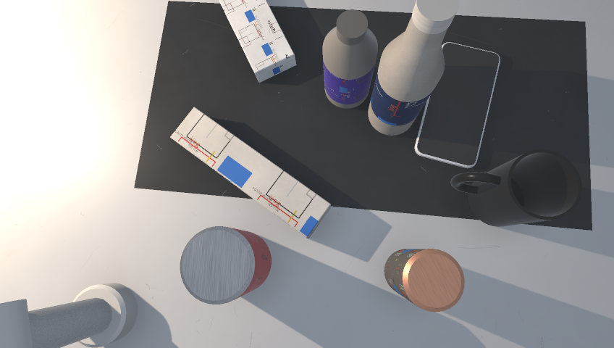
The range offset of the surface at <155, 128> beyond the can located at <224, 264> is 0.149 m.
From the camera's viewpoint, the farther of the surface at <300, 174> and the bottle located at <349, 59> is the surface at <300, 174>.
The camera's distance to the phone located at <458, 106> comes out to 0.492 m.
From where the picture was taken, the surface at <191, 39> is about 0.544 m away.
